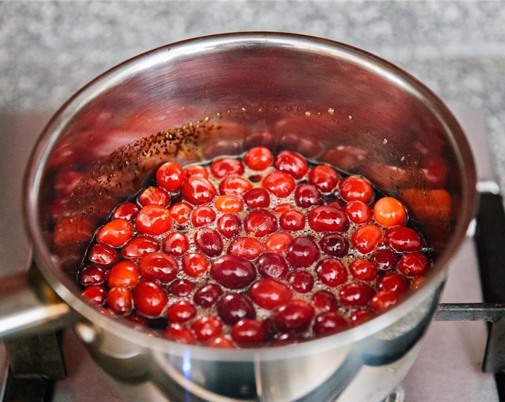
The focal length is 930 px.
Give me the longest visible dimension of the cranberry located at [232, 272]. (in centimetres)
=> 2.0
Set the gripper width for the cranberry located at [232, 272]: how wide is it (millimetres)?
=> 14
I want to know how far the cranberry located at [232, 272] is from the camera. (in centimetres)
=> 40.8
